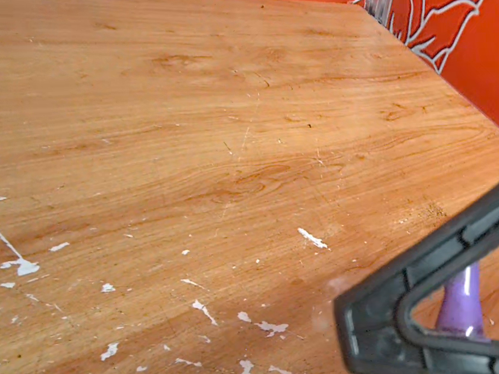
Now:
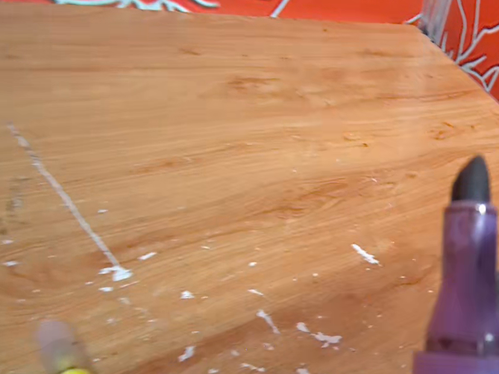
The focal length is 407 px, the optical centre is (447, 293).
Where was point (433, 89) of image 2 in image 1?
[381, 70]
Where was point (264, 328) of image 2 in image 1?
[200, 320]
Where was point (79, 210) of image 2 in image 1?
out of view
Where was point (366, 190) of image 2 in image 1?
[312, 172]
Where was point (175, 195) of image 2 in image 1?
[91, 180]
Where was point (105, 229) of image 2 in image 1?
[5, 218]
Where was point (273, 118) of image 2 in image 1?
[206, 98]
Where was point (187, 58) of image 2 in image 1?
[103, 32]
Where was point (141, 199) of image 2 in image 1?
[50, 184]
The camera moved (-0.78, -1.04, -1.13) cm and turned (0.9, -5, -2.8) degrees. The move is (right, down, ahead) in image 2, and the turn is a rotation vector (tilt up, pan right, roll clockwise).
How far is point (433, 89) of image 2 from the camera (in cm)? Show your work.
In image 1: (381, 70)
Lens distortion: small, but non-square pixels can throw off triangulation
Depth ≈ 60.4 cm
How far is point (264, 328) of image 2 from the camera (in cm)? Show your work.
In image 1: (200, 320)
Lens distortion: small
Corrected for the turn = (200, 320) rotated by (-0.9, 5, 2.8) degrees = (245, 314)
Disparity in x = 245 - 264 = -19 px
Pixels from centre = 245 - 447 = -202 px
Depth = (focal length × move right - pixels from centre × move ahead) / disparity = (407 × (-0.78) - (-202) × (-1.13)) / (-19) = (-317.46 - 228.26) / (-19) = -545.72 / (-19) = 28.7 cm
